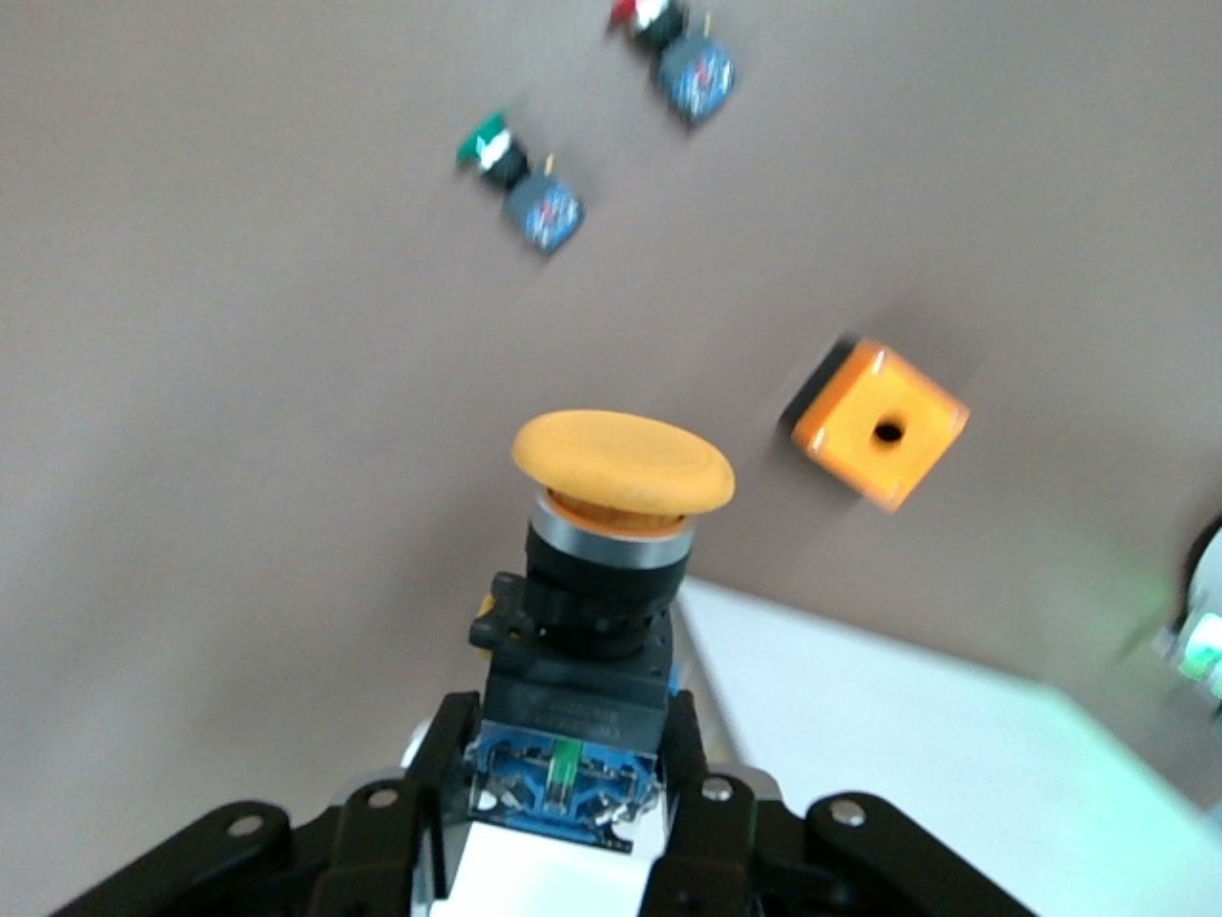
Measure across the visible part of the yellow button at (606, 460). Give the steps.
True size ≈ 4.0 cm
Endpoints: (514, 449), (732, 476)
Apparent size = √((732 − 514)² + (476 − 449)²) = 220 px
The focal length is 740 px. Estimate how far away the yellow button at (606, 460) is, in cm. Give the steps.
Depth = focal length × true size / apparent size = 740 × 4.0 / 220 = 13.5 cm
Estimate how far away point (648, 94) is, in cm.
44.2
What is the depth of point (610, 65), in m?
0.435
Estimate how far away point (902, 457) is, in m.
0.469
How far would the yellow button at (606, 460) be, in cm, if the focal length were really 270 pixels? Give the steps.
Depth = focal length × true size / apparent size = 270 × 4.0 / 220 = 4.9 cm
